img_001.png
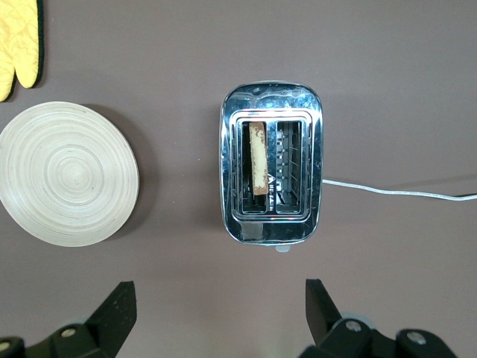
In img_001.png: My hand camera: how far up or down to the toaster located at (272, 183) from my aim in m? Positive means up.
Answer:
0.022
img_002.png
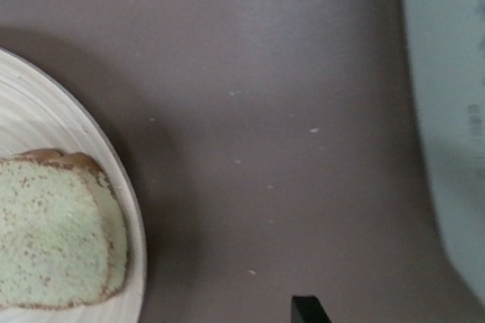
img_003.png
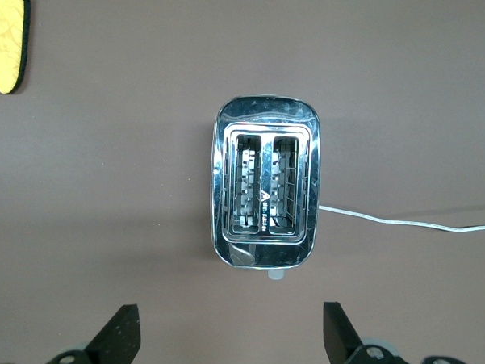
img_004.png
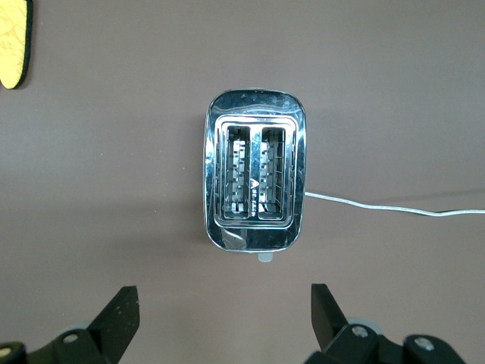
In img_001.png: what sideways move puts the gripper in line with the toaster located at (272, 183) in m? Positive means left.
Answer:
-0.062
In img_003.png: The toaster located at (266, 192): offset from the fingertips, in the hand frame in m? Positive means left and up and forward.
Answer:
(-0.033, 0.030, 0.286)
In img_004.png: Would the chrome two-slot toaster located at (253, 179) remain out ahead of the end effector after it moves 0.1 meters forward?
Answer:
Yes.
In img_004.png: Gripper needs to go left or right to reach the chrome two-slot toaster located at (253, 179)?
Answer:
right
